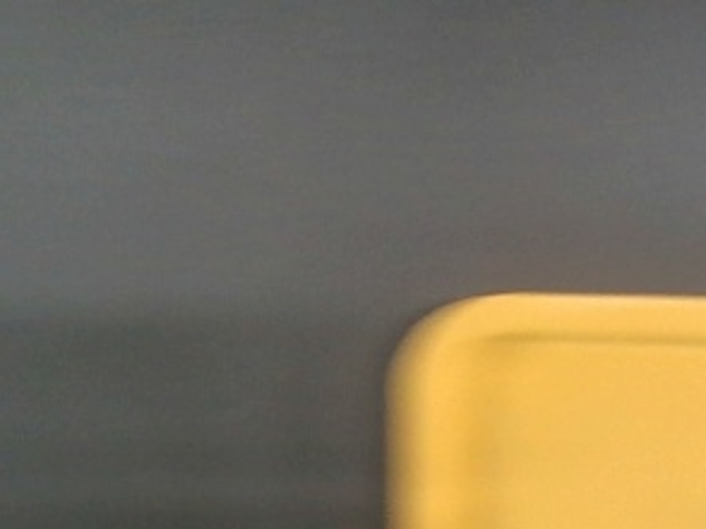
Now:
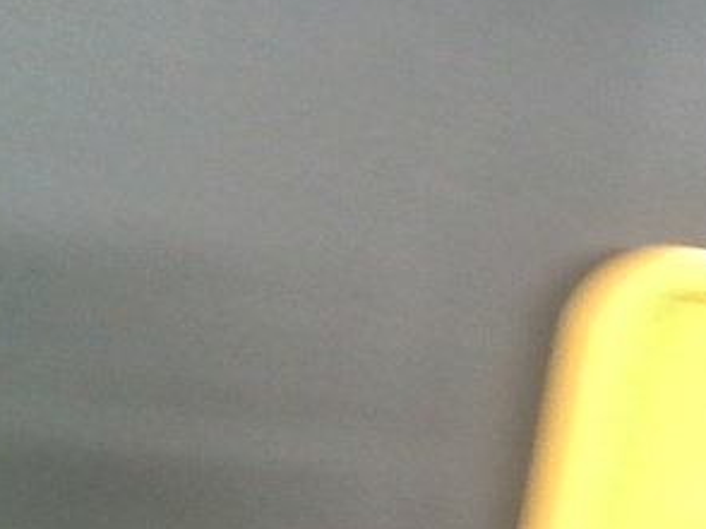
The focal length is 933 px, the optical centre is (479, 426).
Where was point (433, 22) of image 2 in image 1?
[244, 118]
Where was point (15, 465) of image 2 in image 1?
out of view
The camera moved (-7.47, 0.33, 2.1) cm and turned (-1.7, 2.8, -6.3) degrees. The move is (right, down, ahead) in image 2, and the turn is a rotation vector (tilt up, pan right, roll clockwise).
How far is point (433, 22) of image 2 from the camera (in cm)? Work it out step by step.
Same point in image 1: (244, 118)
Lens distortion: small
With the camera's turn undone = (244, 118) rotated by (1.7, -2.8, 6.3) degrees = (230, 56)
Disparity in x = 230 - 433 = -203 px
Pixels from centre = 230 - 479 = -249 px
Depth = (focal length * move right - pixels from centre * move ahead) / disparity = (933 * (-7.47) - (-249) * 2.1) / (-203) = (-6969.51 - (-522.9)) / (-203) = -6446.61 / (-203) = 31.8 cm
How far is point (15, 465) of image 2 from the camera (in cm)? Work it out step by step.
Same point in image 1: out of view, so can't triangulate
Estimated depth ≈ 36.5 cm
